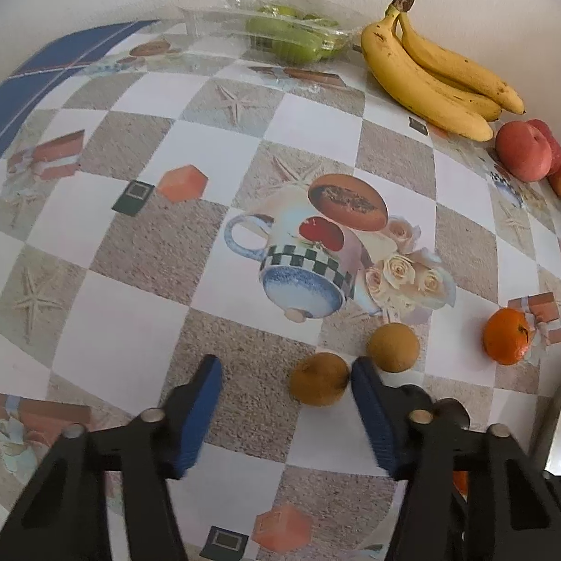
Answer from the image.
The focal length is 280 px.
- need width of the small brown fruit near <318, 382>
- Approx. 25mm.
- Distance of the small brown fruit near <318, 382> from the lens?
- Approx. 116mm.
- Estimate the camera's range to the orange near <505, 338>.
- Approx. 133mm.
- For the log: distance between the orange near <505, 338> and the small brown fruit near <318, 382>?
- Approx. 123mm.
